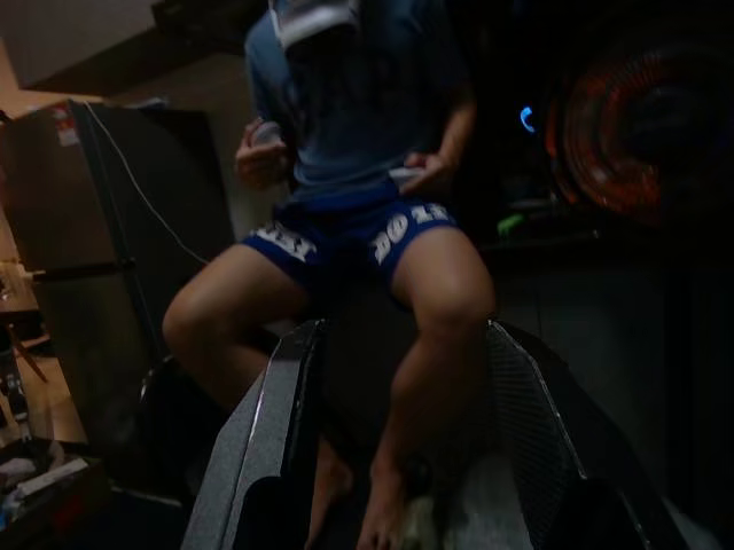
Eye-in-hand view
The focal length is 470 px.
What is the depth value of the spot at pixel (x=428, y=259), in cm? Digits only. 69.9
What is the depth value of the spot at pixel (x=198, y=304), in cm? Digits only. 77.4
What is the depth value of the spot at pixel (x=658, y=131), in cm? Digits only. 68.3
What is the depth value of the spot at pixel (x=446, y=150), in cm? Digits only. 84.2
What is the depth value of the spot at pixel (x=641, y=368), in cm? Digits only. 85.5
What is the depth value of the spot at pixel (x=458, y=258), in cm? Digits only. 68.6
